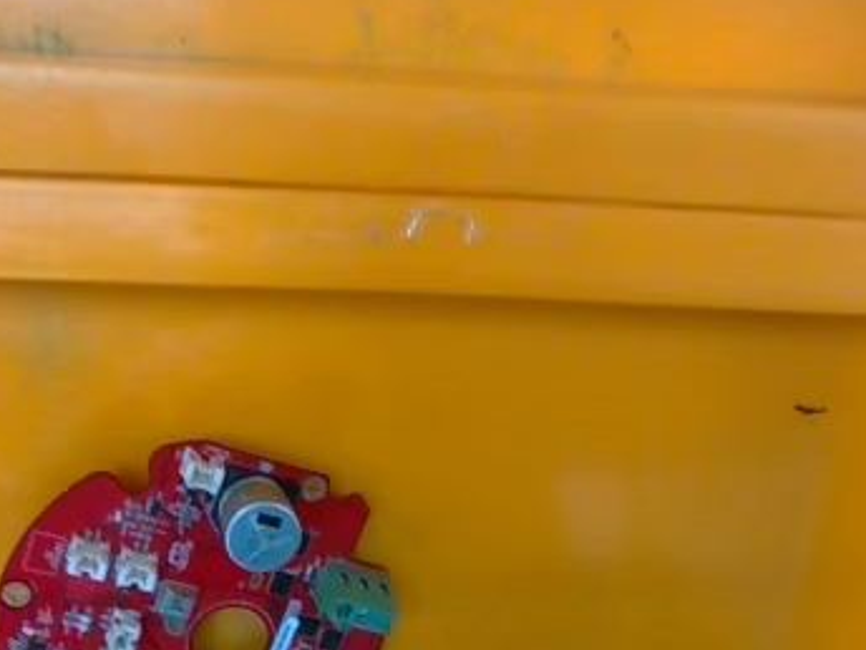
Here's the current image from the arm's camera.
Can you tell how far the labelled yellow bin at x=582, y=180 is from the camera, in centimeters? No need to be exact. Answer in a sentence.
Along the camera's viewing axis, the labelled yellow bin at x=582, y=180 is 15 centimeters out.
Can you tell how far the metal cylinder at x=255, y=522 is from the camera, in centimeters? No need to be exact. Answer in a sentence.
Along the camera's viewing axis, the metal cylinder at x=255, y=522 is 20 centimeters out.
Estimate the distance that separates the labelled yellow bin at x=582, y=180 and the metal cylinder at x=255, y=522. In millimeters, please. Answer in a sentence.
Going straight from the labelled yellow bin at x=582, y=180 to the metal cylinder at x=255, y=522 covers 94 millimeters.
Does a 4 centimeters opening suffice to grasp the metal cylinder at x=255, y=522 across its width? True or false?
True.
